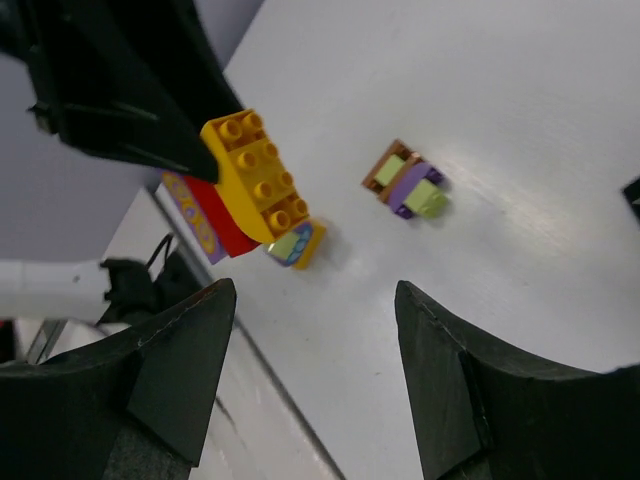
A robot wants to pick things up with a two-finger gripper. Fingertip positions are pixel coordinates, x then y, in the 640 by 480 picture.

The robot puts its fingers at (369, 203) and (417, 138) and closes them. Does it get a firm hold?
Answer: Yes

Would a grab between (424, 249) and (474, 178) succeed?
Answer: No

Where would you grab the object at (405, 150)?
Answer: [[388, 216], [437, 155]]

